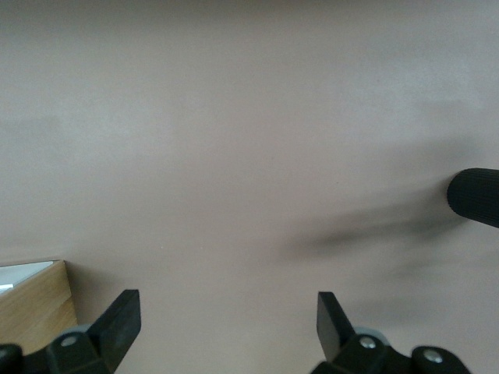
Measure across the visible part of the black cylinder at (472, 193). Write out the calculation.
True size ≈ 9.6 cm
Edge pixels: (472, 168), (472, 220)
Size in the image = 220 − 168 = 52 px
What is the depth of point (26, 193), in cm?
56.0
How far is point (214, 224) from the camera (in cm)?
57.2
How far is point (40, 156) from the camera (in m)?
0.55
